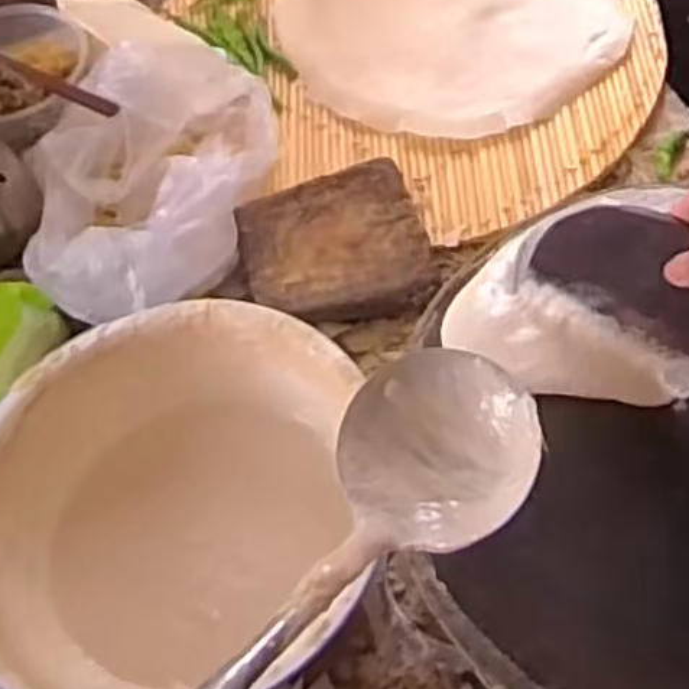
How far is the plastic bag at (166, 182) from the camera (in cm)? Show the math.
Endpoints: (128, 41), (128, 315)
True size ≈ 22.5 cm
Size in pixels = 315 - 41 = 274 px
Focal length ≈ 980 px
Depth = focal length · true size / size in pixels = 980 · 22.5 / 274 = 80.5 cm
